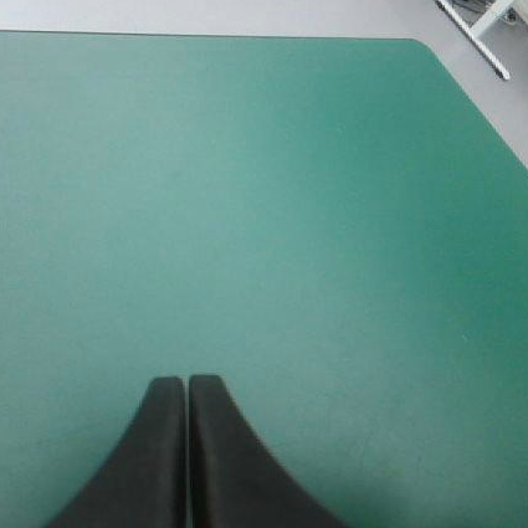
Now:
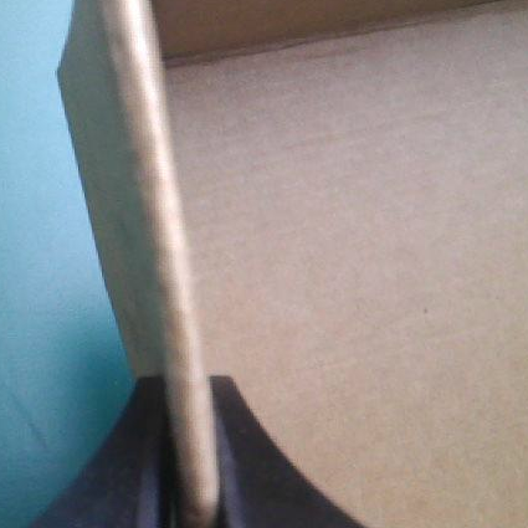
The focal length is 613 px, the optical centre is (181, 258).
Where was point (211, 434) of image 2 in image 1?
moved
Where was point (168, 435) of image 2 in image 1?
on the gripper
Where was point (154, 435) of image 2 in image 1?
on the gripper
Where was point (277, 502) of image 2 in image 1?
on the gripper
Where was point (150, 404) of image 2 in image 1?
on the gripper
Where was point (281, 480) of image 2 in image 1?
on the gripper
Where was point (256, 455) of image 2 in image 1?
on the gripper
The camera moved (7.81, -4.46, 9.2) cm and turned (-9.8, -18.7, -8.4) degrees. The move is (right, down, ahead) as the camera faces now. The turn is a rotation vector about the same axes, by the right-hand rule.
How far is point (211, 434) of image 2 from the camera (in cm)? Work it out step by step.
In image 1: it moved, so can't triangulate
Depth ≈ 9.1 cm
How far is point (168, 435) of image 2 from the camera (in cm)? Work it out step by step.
In image 1: it moves with the camera, so can't triangulate
Depth ≈ 9.4 cm
